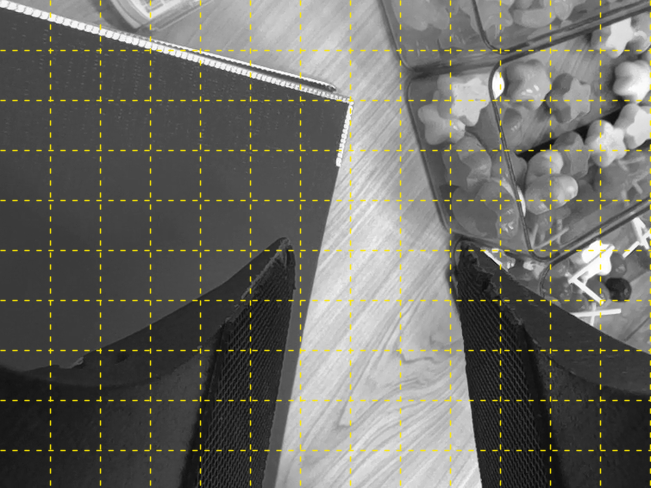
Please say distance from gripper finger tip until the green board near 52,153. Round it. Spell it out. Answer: Ten centimetres
